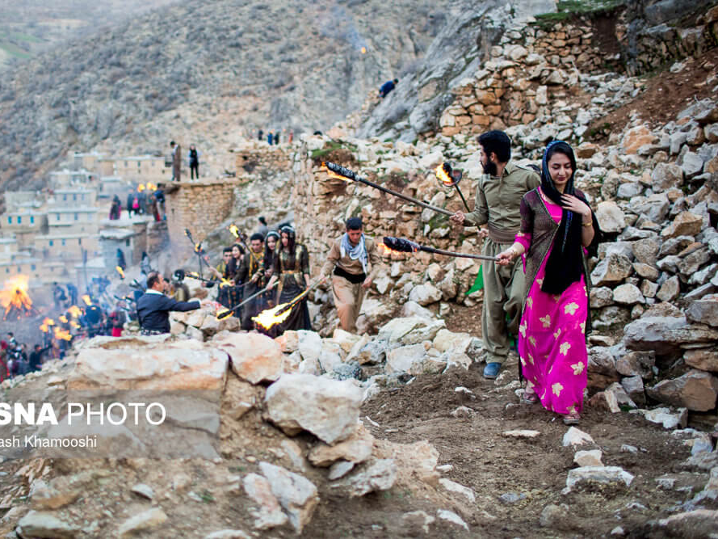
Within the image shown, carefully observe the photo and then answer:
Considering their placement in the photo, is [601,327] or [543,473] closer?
[543,473]

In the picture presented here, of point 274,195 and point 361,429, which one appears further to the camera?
point 274,195

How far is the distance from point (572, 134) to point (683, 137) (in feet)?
8.22

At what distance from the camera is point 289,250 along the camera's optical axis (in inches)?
318

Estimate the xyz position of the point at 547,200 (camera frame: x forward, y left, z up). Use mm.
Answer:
(3943, -1213, 443)

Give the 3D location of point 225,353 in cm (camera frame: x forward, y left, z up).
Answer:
(305, 68, -43)

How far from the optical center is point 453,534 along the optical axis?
2578mm

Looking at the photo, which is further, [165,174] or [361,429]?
[165,174]

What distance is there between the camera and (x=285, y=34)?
49.8 metres

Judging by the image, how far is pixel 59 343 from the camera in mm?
19056

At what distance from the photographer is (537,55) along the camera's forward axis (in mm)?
10952

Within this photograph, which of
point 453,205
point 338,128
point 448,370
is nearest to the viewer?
point 448,370

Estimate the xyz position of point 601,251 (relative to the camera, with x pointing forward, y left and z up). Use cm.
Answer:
(578, -228, 17)

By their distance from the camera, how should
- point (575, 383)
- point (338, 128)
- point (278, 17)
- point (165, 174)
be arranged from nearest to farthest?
1. point (575, 383)
2. point (338, 128)
3. point (165, 174)
4. point (278, 17)

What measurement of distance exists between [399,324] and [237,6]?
5388 cm

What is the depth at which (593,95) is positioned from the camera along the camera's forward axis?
9.94 m

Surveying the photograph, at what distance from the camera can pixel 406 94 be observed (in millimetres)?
13550

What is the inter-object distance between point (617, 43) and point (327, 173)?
6.01 metres

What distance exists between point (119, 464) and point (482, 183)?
11.6 ft

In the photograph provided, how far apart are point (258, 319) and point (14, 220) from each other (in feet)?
124

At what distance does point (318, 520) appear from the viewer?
2518mm

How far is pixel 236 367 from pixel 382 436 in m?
1.20

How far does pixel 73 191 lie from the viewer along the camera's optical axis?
36686mm
